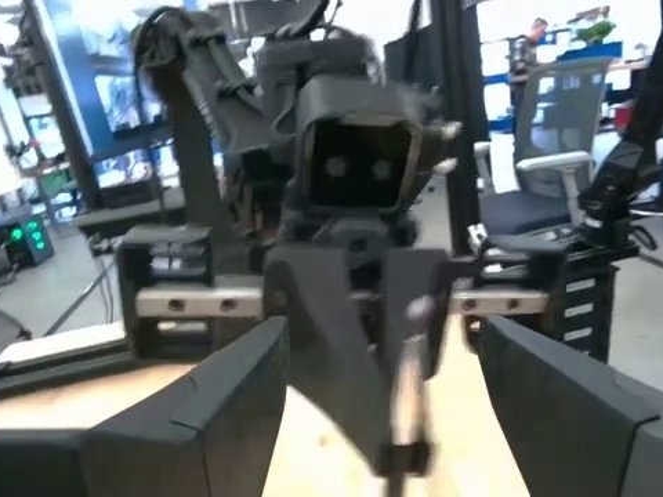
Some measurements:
- point (2, 163) distance from viewpoint: 12.6 inches.
- closer: point (578, 343) or point (550, 159): Point (578, 343).
- est. distance point (329, 376) to point (546, 445): 3.0 inches.
- more remote of point (329, 376) and point (31, 21): Point (31, 21).
- depth order point (383, 232) vs point (546, 445) - farther: Point (383, 232).
